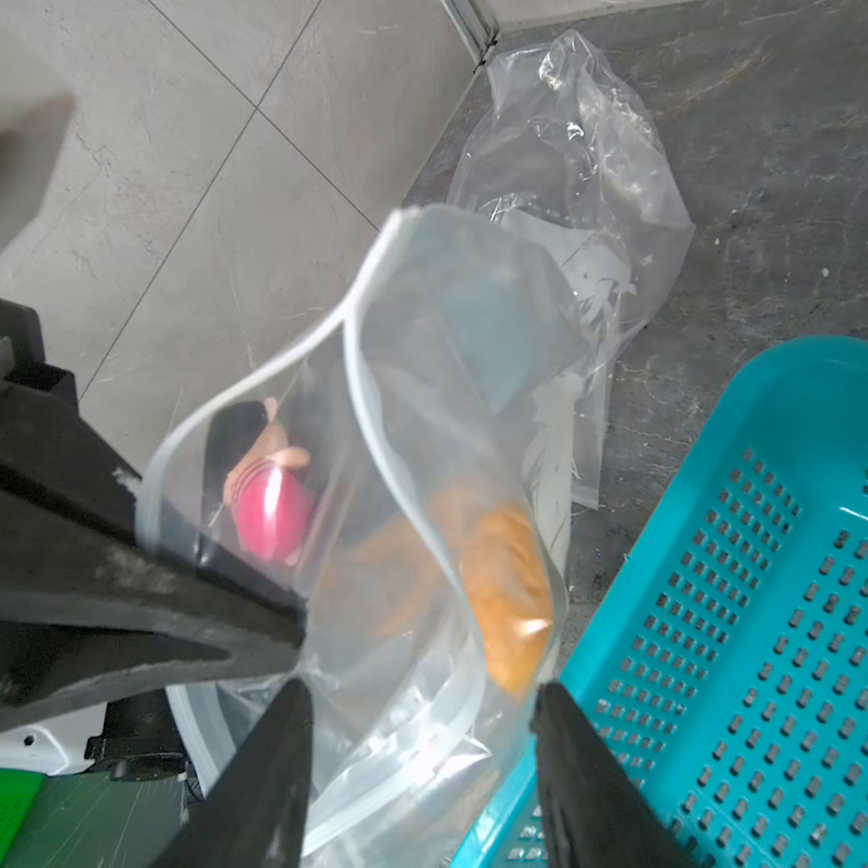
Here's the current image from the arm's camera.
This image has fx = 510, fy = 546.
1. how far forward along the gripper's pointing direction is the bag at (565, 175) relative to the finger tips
41.5 cm forward.
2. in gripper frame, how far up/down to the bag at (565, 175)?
Go 6.0 cm up.
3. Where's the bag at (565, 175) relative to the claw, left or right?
The answer is right.
